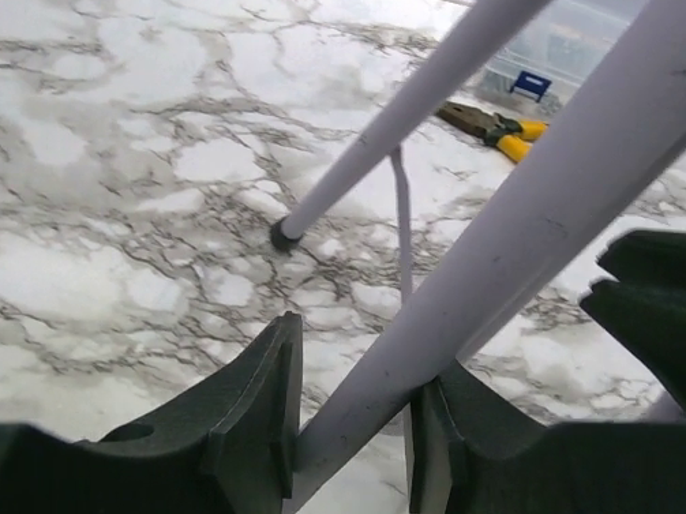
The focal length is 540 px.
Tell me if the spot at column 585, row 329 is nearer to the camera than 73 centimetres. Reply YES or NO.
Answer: YES
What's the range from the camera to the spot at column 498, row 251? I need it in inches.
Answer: approximately 3.4 inches
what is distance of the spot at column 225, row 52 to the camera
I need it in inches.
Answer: approximately 16.8 inches
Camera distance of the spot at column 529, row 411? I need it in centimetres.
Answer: approximately 31.7 centimetres
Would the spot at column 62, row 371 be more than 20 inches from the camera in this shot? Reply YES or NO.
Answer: NO
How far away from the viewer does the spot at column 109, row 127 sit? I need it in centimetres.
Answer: approximately 37.0 centimetres
